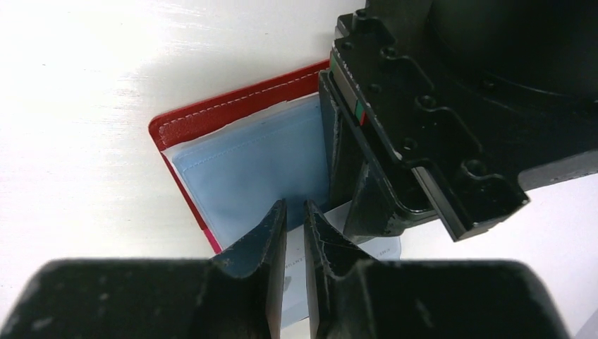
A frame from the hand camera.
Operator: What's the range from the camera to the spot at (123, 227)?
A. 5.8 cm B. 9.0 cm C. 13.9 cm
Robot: C.
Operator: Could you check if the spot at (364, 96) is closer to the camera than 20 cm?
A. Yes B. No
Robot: A.
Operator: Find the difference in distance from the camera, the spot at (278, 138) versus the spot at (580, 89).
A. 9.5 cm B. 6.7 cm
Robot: B.
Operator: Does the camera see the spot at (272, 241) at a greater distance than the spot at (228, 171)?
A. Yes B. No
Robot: B.
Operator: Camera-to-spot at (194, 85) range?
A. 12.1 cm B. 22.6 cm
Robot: A.
